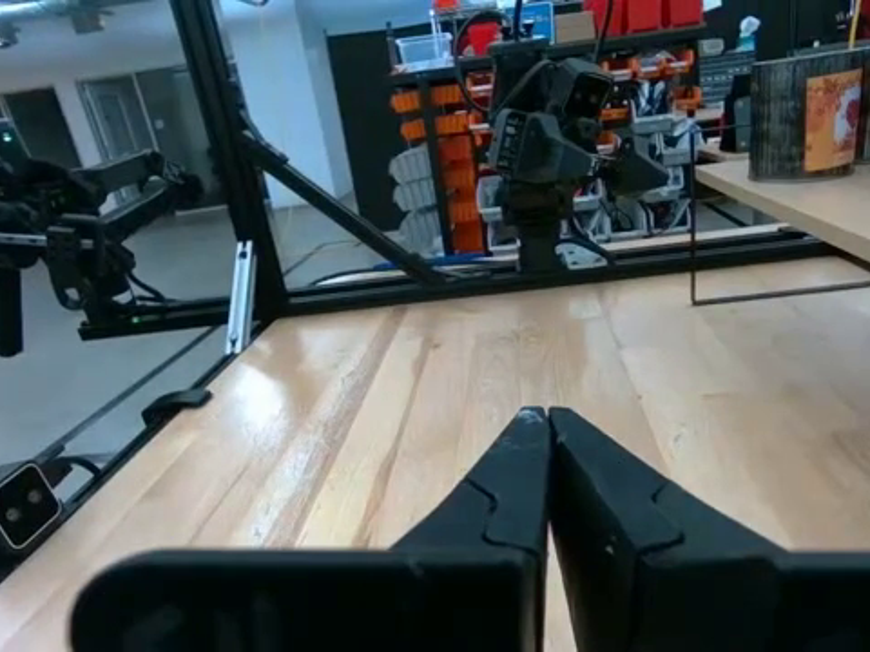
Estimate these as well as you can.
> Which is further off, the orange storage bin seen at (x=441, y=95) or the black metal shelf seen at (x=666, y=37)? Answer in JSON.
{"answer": "orange storage bin"}
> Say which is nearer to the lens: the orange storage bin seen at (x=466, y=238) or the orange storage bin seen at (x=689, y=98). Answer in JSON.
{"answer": "orange storage bin seen at (x=689, y=98)"}
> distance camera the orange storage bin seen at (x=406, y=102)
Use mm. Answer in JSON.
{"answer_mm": 2750}
